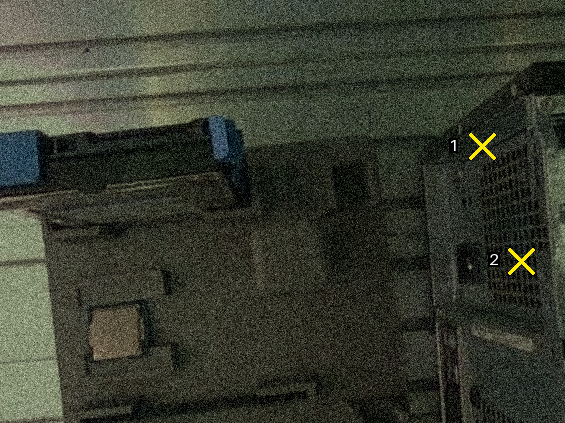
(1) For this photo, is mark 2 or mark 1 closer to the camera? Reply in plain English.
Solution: It's mark 2.
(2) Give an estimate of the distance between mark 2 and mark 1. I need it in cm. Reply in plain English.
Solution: That's roughly 7.2 cm.
